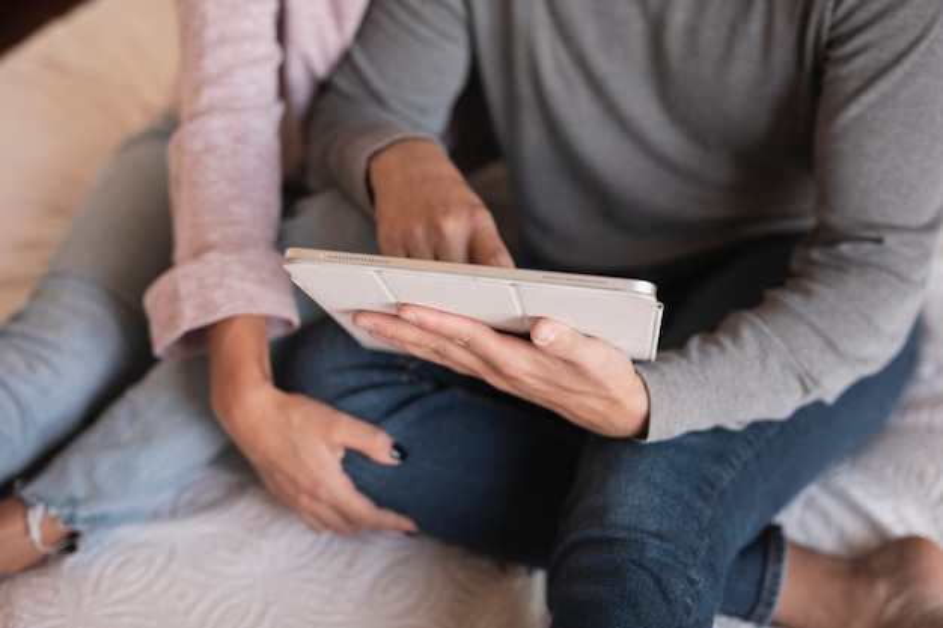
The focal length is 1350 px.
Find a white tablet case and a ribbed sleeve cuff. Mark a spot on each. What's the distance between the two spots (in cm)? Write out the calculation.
White tablet case: at (481, 297), depth ≈ 81.6 cm
Ribbed sleeve cuff: at (217, 298), depth ≈ 103.9 cm
Difference in the image plane ≈ 20.1 cm
Depth difference = 103.9 - 81.6 = 22.3 cm
Total distance = sqrt(difference in the image plane^2 + depth difference^2) = sqrt(20.1^2 + 22.3^2) = 30.0 cm
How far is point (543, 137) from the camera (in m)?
1.15
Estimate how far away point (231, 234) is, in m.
1.06
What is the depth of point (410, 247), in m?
1.00
